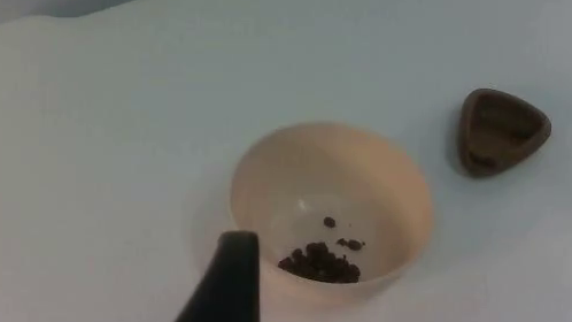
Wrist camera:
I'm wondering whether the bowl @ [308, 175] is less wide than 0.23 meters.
Yes
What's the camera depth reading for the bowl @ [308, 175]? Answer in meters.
0.570 meters
